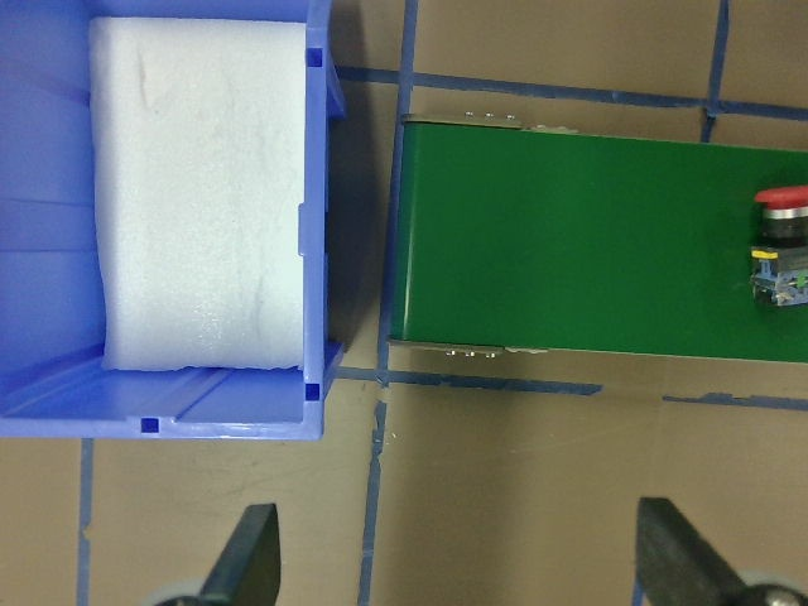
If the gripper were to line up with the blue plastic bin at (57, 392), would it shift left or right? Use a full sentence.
With the gripper as reference, the blue plastic bin at (57, 392) sits to the left.
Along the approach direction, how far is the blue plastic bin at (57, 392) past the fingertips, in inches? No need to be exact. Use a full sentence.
The fingertips would come level with the blue plastic bin at (57, 392) after a forward move of 9 inches.
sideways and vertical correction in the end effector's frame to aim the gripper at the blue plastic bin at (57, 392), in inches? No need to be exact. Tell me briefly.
Go 10 inches left and 1 inch down.
